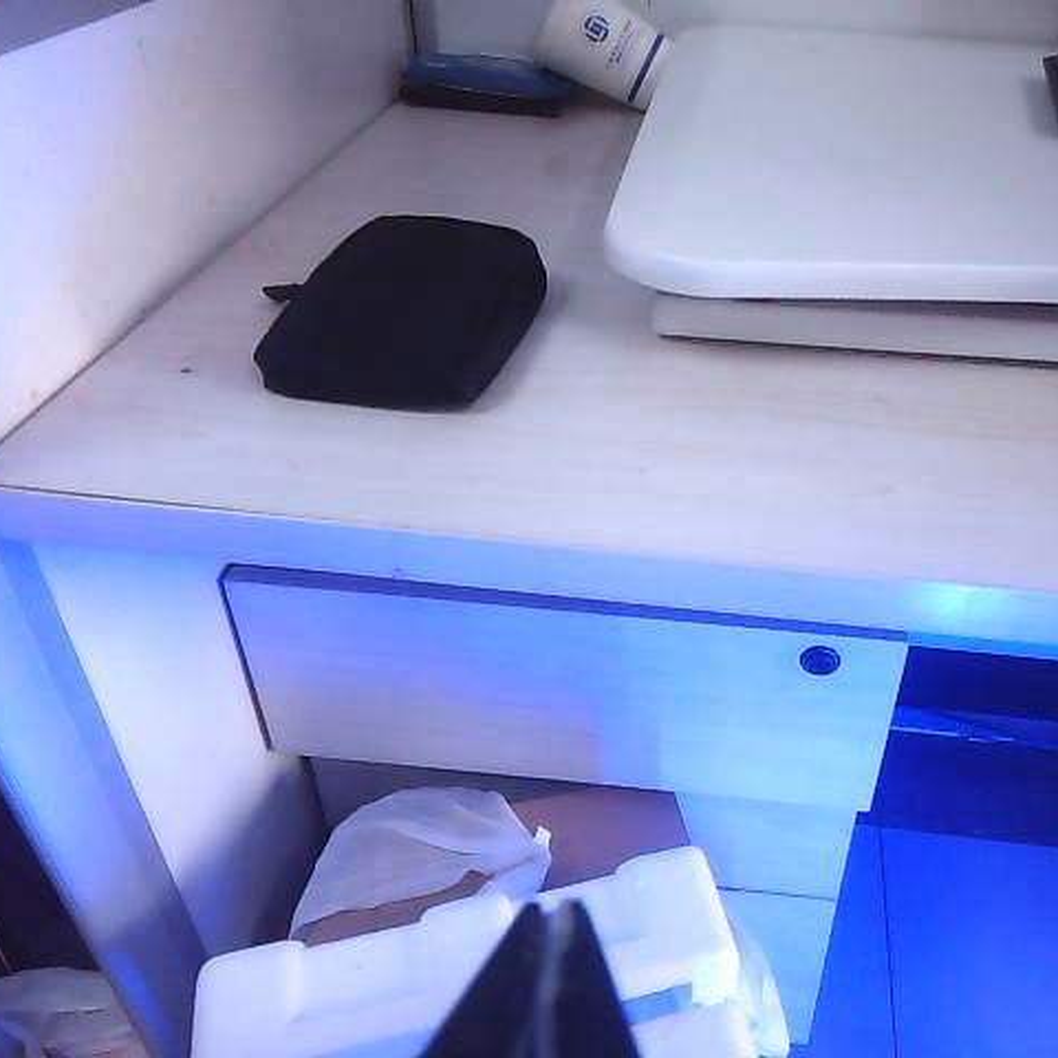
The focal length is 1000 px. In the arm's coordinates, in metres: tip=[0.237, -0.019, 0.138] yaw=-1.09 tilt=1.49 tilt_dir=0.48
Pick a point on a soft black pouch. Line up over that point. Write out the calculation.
Soft black pouch: at (402, 309)
Spot straight below the gripper: below the image
Gap right in the image: about -0.107 m
Gap up in the image: about 0.373 m
Image right, in the arm's axes = (cos(yaw), sin(yaw)) = (cos(-1.09), sin(-1.09)) = (0.462, -0.887)
Image up, in the arm's axes = (-sin(yaw), cos(yaw)) = (0.887, 0.462)
Move = gap right * image right + gap up * image up = -0.107 * (0.462, -0.887) + 0.373 * (0.887, 0.462) = (0.281, 0.267) m
Target = tip + move = (0.237, -0.019) + (0.281, 0.267) = (0.518, 0.248) m
Distance to move = sqrt(0.281^2 + 0.267^2) = 0.388 m
Already lined up (within 0.02 m)? 0.388 >= 0.02, so no
